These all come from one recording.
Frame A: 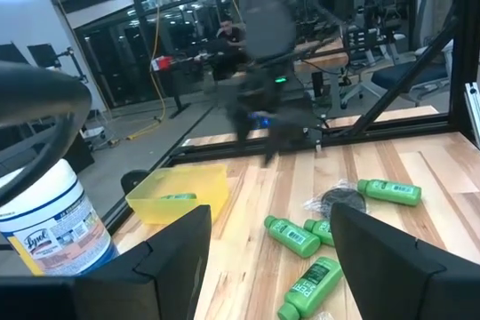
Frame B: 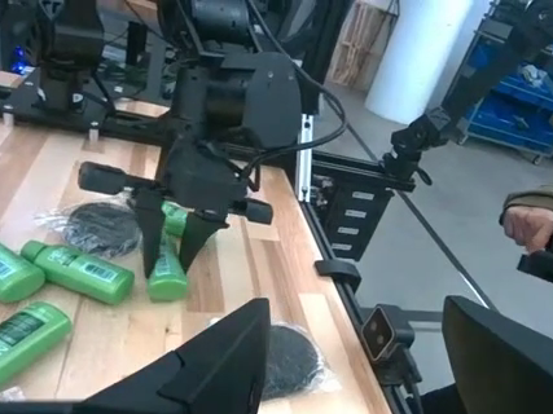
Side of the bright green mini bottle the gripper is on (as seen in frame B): right
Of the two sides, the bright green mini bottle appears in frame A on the right.
